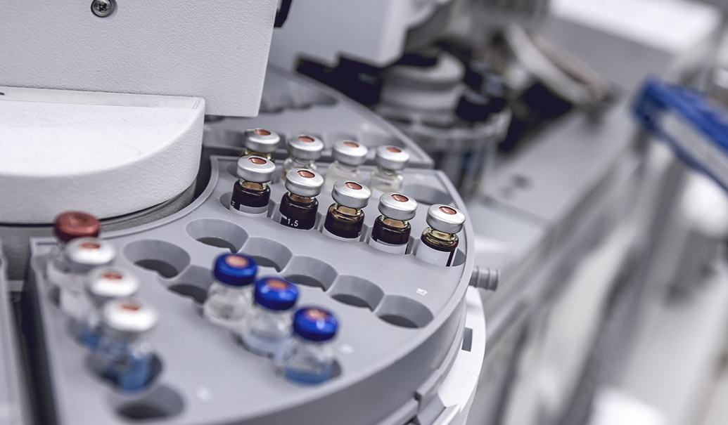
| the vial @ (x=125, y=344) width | 0.011 meters. |
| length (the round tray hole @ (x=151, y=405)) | 0.015 meters. |
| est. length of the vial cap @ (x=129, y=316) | 0.012 meters. |
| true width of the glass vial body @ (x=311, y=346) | 0.010 meters. |
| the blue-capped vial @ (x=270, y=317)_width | 0.009 meters. |
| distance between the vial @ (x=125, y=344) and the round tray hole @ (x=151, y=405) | 0.015 meters. |
